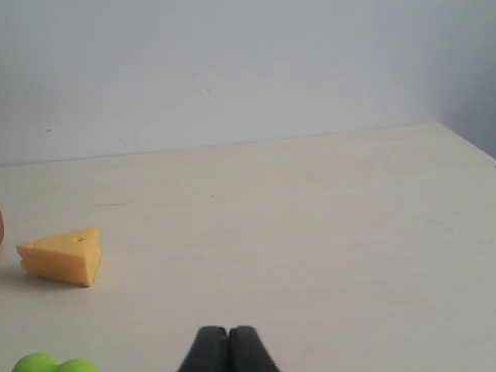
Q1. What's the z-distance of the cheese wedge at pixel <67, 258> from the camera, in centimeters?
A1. 42.5 centimeters

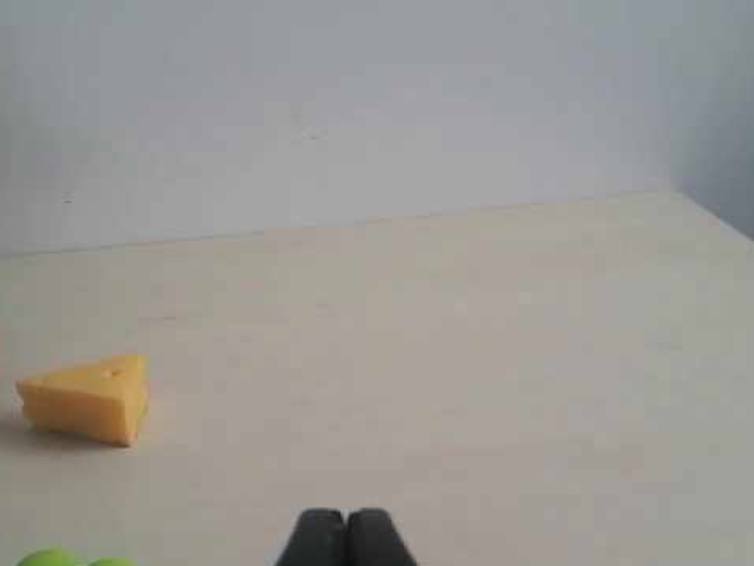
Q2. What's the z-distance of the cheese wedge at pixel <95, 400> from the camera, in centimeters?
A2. 42.4 centimeters

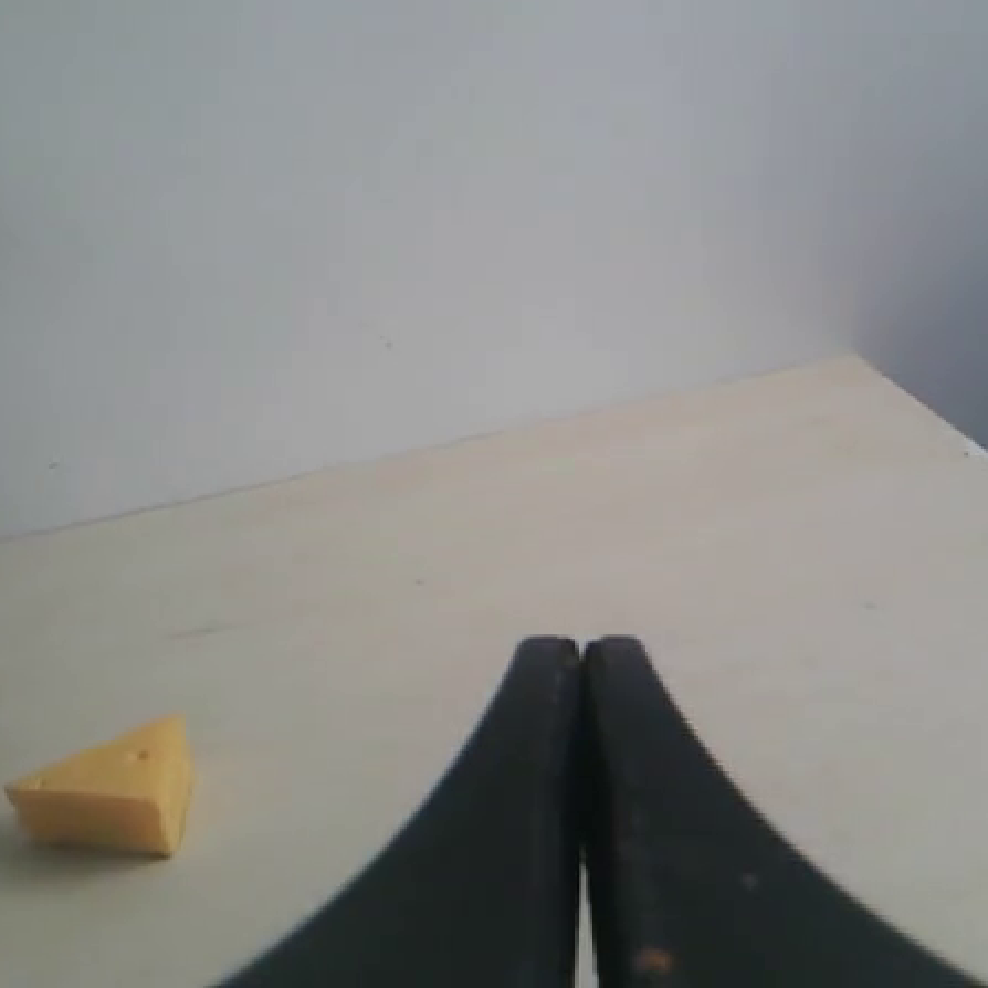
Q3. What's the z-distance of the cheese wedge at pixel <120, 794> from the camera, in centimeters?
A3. 43.6 centimeters

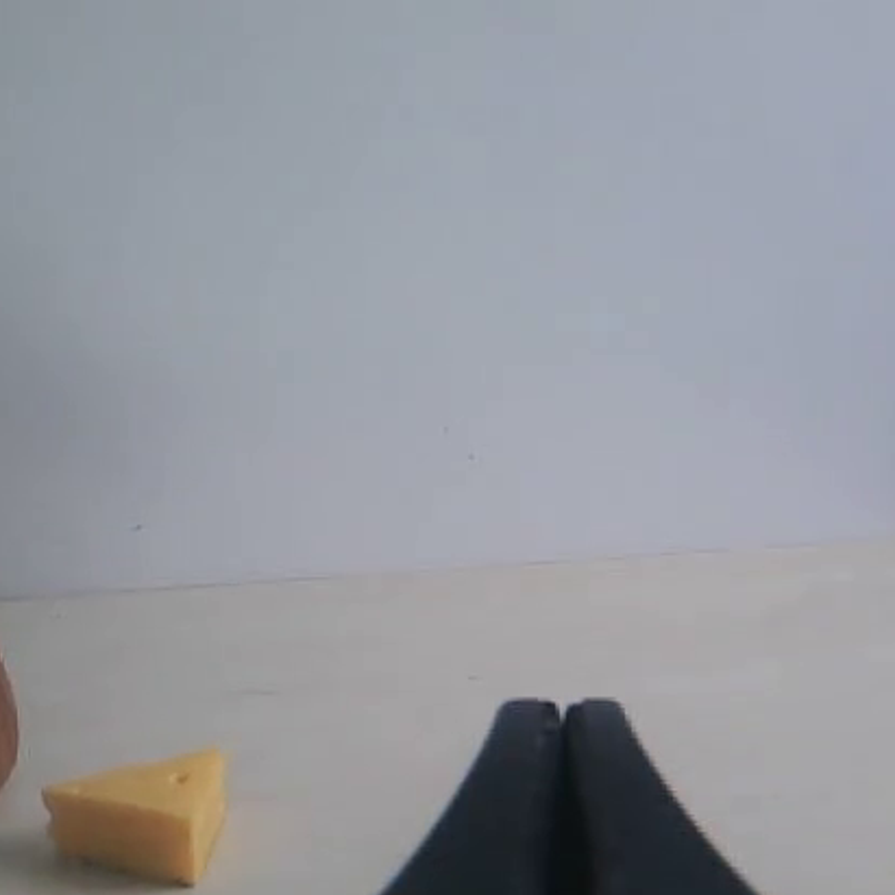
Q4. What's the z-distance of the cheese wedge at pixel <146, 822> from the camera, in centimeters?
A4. 42.5 centimeters

